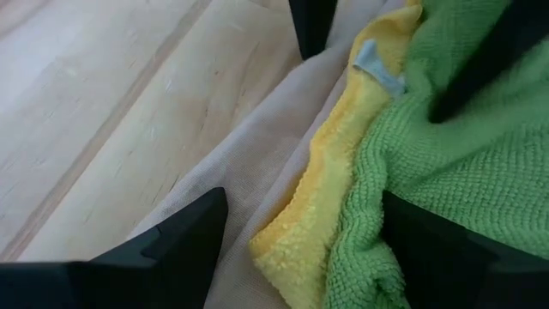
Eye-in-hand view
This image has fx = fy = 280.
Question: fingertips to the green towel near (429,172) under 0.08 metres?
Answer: yes

